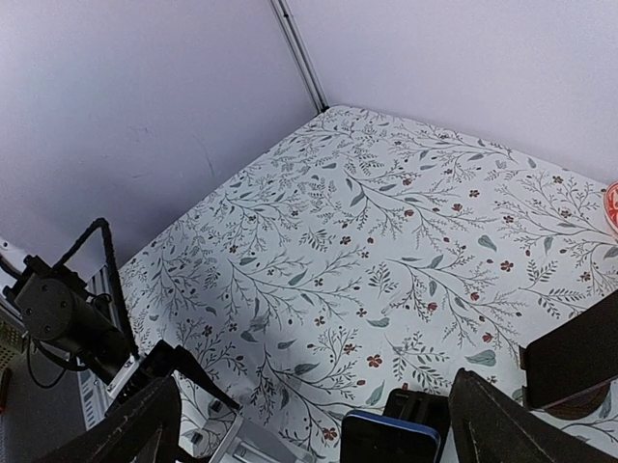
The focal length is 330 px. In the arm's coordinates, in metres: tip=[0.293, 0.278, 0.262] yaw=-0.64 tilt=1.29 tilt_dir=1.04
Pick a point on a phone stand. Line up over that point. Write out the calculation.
Phone stand: pixel (408, 405)
Where the gripper would land: (386, 452)
Gap right in the image ≈ 0.014 m
Gap up in the image ≈ 0.053 m
Image right, in the arm's axes = (cos(yaw), sin(yaw)) = (cos(-0.64), sin(-0.64)) = (0.802, -0.597)
Image up, in the arm's axes = (-sin(yaw), cos(yaw)) = (0.597, 0.802)
Move = gap right · image right + gap up · image up = 0.014 · (0.802, -0.597) + 0.053 · (0.597, 0.802) = (0.043, 0.034) m
Goal = tip + move = (0.293, 0.278) + (0.043, 0.034) = (0.336, 0.312) m
Distance to move = √(0.043² + 0.034²) = 0.055 m
Lined up before moving (within 0.02 m)? 0.055 ≥ 0.02, so no
